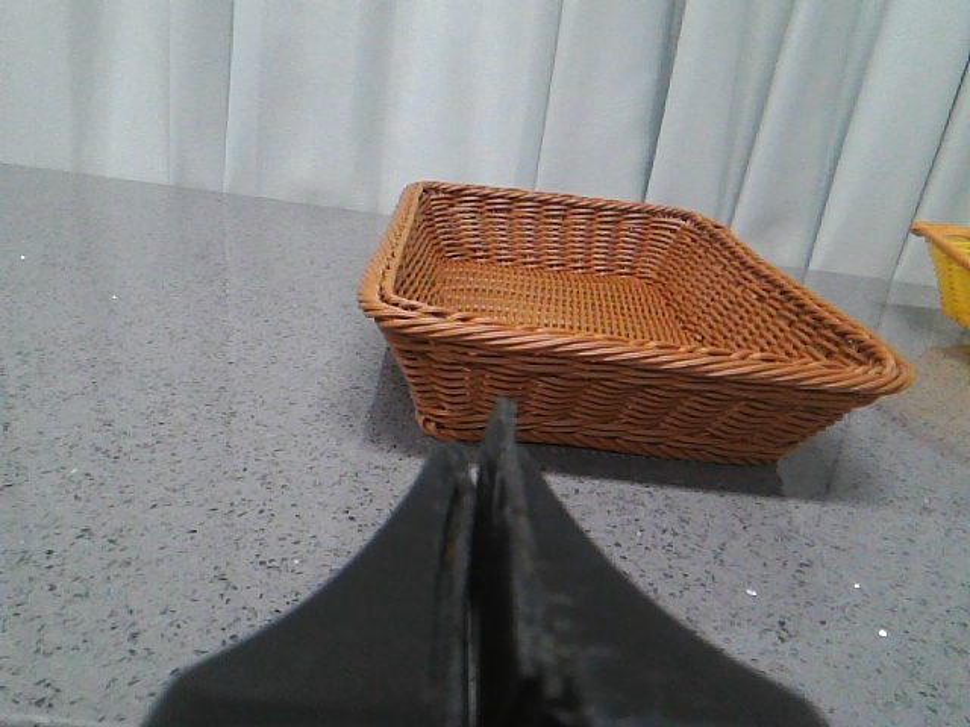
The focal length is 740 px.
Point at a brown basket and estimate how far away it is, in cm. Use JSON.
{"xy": [634, 326], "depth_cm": 50.2}
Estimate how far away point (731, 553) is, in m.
0.29
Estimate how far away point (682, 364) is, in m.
0.29
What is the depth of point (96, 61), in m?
0.73
